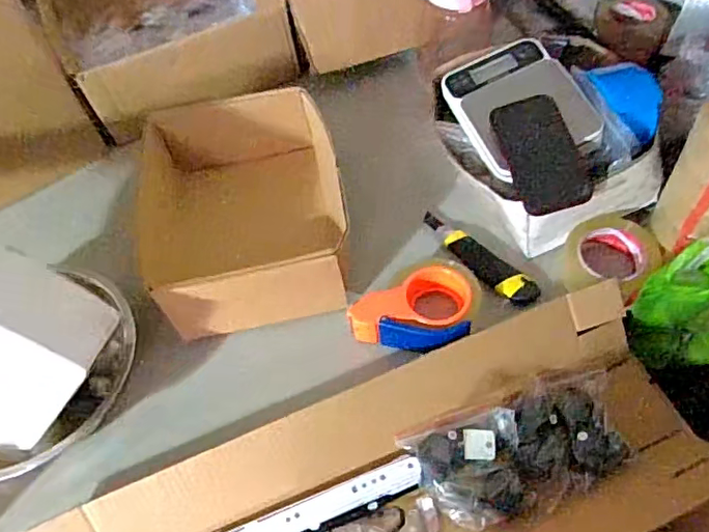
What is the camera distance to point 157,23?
103.3cm

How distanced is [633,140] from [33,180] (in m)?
0.806

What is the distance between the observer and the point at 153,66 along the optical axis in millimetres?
898

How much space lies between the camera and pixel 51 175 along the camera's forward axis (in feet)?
2.937

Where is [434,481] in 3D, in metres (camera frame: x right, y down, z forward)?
(0.086, 0.226, 0.589)

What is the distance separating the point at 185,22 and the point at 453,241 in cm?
61.2

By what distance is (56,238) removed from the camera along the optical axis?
36.27 inches

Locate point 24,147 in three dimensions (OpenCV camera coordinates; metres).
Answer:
(-0.440, -0.154, 0.865)

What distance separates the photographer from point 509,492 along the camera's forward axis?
1.931 ft

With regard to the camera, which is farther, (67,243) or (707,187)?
(67,243)

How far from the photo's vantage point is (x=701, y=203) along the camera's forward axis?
610 mm

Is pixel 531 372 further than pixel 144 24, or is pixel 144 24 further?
pixel 144 24

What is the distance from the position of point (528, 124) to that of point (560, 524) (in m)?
0.472

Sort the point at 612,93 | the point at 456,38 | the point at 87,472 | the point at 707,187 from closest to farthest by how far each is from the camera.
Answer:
the point at 707,187, the point at 87,472, the point at 612,93, the point at 456,38

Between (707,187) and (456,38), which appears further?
(456,38)

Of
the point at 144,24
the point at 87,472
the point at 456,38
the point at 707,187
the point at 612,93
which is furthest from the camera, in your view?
the point at 144,24

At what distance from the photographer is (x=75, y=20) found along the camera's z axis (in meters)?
0.993

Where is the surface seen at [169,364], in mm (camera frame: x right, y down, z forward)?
(-209, 117, 697)

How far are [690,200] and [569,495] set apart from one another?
1.142 feet

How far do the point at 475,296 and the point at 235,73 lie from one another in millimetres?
530

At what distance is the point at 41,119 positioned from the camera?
86.4 cm

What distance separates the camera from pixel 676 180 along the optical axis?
647mm

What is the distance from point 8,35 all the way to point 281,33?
1.154 feet
